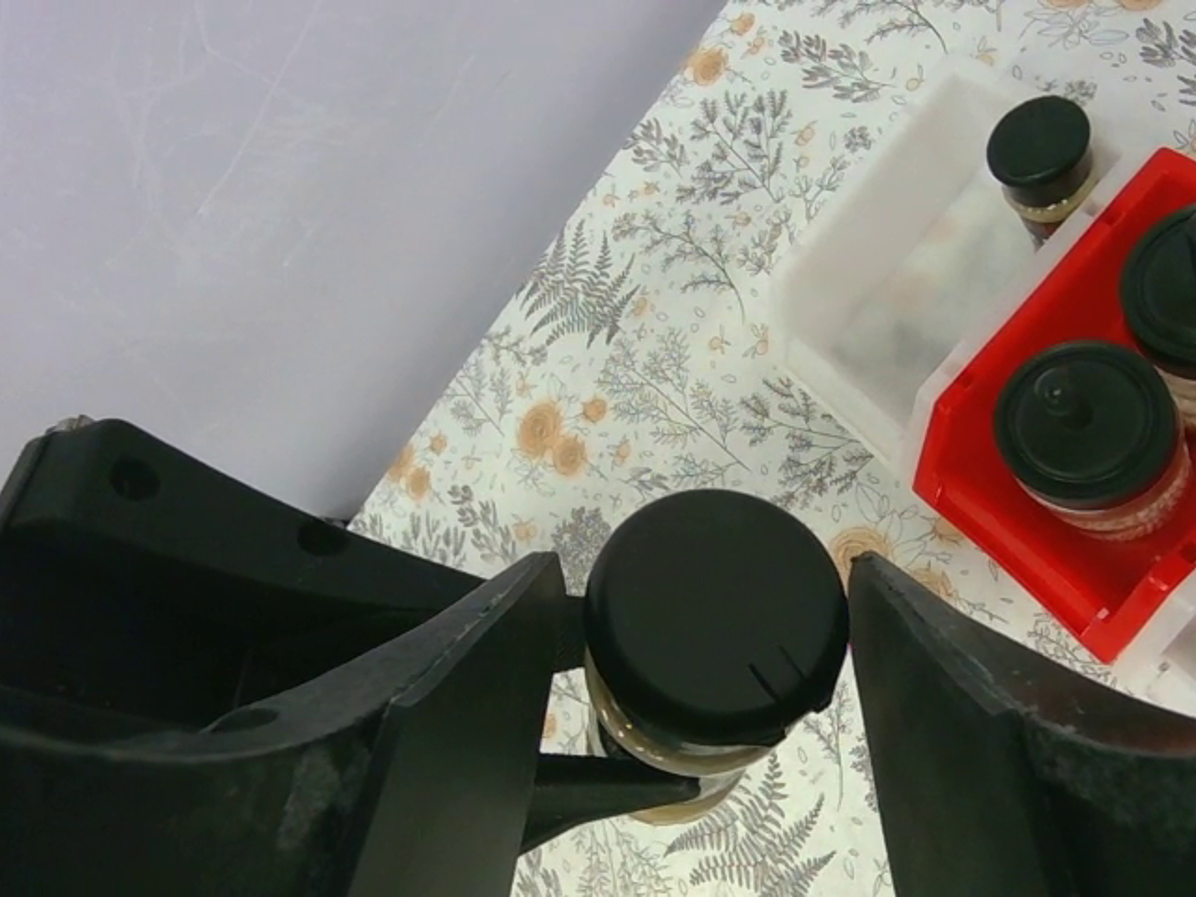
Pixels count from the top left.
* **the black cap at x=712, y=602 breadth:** 40 millimetres
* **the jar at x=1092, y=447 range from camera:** 291 millimetres
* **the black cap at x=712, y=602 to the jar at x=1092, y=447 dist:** 218 millimetres
